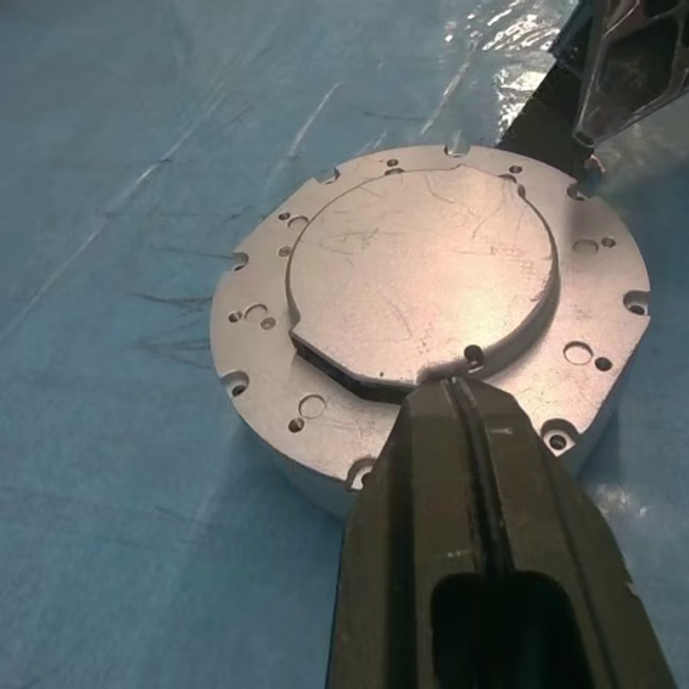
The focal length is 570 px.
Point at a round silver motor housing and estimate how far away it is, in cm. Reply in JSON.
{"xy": [418, 264], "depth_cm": 12.0}
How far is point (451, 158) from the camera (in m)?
0.15
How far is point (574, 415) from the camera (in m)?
0.10
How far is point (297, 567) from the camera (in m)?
0.13
